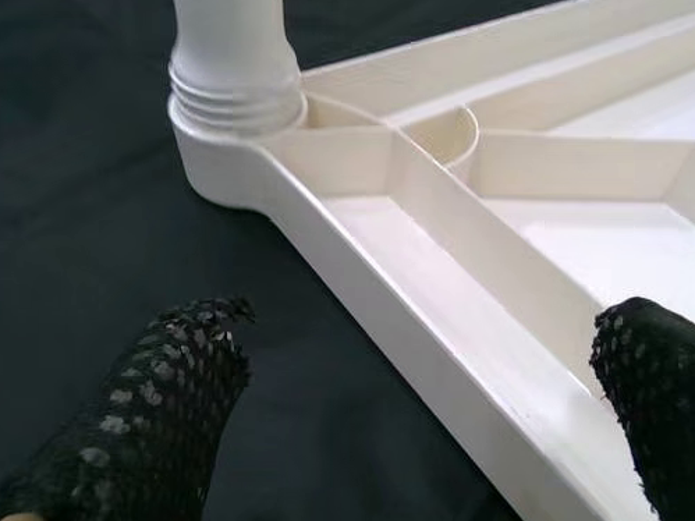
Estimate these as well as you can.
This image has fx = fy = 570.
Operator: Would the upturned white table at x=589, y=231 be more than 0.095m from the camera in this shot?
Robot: Yes
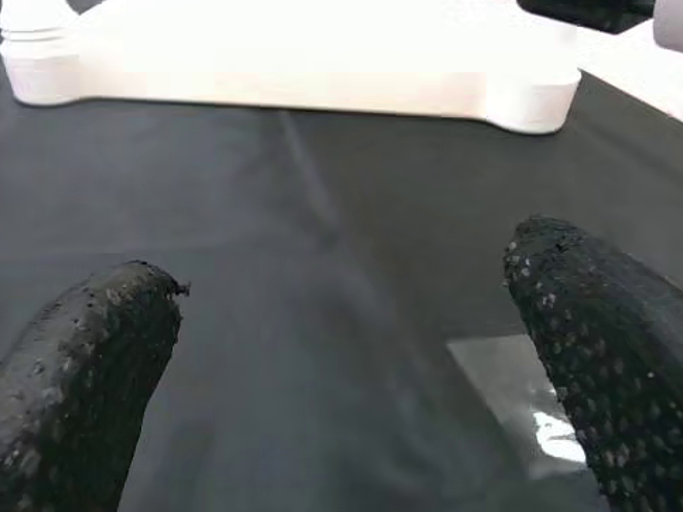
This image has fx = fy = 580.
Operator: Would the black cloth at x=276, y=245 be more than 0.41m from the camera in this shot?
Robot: No
